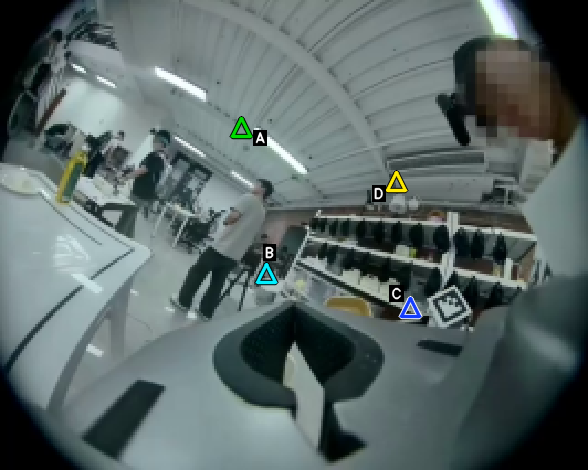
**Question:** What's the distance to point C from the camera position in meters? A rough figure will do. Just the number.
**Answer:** 0.9

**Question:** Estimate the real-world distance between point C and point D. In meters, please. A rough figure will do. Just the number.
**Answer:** 1.7

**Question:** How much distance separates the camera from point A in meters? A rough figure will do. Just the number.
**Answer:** 2.4

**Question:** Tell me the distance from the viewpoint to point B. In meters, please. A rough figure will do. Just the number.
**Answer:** 4.1

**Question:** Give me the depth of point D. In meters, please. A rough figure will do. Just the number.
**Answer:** 1.7

